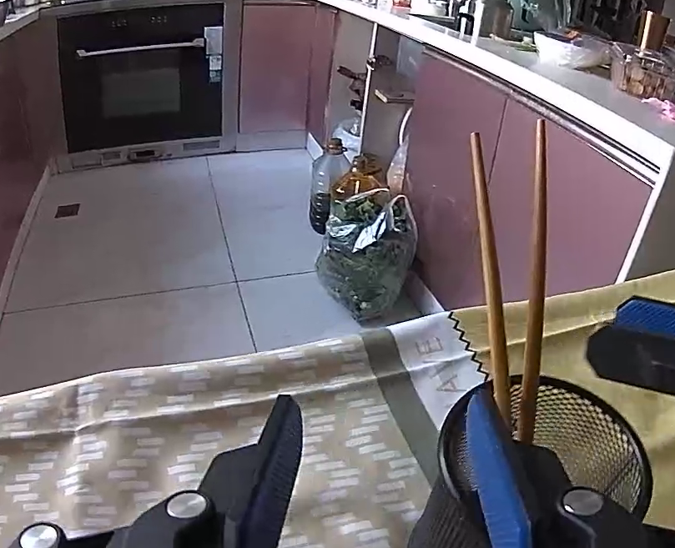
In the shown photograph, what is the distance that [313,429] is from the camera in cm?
29.4

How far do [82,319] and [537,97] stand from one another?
133.9cm

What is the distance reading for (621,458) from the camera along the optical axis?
18.2cm

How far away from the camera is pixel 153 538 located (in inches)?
2.75

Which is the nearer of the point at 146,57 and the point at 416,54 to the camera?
the point at 416,54

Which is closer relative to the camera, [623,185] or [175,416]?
[175,416]

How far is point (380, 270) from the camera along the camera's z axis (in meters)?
1.40

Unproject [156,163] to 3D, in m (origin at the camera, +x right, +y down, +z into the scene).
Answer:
(-0.860, -0.519, 2.287)

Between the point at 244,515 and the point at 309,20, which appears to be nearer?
the point at 244,515

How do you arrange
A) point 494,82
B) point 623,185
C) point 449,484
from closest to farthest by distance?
point 449,484
point 623,185
point 494,82

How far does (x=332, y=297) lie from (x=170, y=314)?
1.606 ft

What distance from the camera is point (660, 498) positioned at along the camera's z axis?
0.25 meters

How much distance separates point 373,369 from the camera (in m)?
0.33

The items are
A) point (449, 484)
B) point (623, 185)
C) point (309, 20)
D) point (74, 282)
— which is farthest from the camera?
point (309, 20)

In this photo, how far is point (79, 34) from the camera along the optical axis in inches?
71.63

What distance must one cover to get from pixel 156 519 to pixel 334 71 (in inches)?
84.92

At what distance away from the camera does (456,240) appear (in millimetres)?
1267

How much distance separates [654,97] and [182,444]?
3.272ft

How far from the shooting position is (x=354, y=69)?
1840 millimetres

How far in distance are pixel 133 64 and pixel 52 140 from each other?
50.7 cm

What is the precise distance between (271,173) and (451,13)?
41.91 inches

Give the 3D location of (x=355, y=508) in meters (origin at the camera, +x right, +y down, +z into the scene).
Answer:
(0.007, 0.123, 0.250)

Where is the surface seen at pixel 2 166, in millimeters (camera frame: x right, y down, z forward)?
(-1134, -356, 1434)
